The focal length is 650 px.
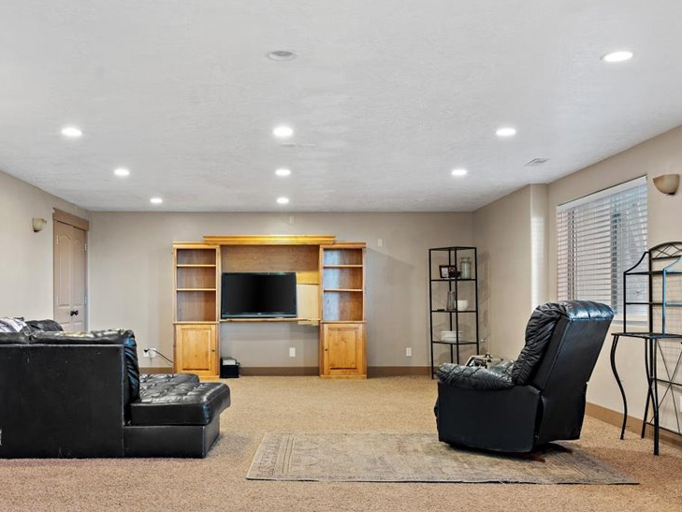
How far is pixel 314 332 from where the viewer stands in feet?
31.0

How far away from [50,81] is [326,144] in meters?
2.38

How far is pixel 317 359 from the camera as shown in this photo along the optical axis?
9450 millimetres

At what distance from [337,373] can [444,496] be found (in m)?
5.52

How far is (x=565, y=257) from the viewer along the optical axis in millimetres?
7135

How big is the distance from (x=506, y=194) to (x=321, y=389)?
3333 mm

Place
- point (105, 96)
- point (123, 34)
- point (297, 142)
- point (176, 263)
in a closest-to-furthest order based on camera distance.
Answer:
point (123, 34), point (105, 96), point (297, 142), point (176, 263)

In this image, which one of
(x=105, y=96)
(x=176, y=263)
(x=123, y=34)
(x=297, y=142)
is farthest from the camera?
(x=176, y=263)

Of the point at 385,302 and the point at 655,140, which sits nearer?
the point at 655,140

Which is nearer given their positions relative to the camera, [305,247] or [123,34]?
[123,34]

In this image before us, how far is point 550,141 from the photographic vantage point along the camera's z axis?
5626 mm

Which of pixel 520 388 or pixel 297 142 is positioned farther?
pixel 297 142

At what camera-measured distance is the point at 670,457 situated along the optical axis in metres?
4.68

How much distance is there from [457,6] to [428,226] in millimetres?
6840

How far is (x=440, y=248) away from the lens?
9.63 metres

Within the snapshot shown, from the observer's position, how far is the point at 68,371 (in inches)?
168

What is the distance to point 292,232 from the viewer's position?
9525 mm

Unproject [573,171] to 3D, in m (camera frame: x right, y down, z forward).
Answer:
(2.33, -0.84, 6.88)

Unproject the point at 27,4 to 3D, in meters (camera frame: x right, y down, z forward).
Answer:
(-1.38, -1.11, 2.82)

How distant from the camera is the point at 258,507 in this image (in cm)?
332

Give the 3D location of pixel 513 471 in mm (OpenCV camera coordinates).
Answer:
(1090, 1377, 4165)

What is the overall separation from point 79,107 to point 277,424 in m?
3.11

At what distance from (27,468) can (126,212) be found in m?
5.76
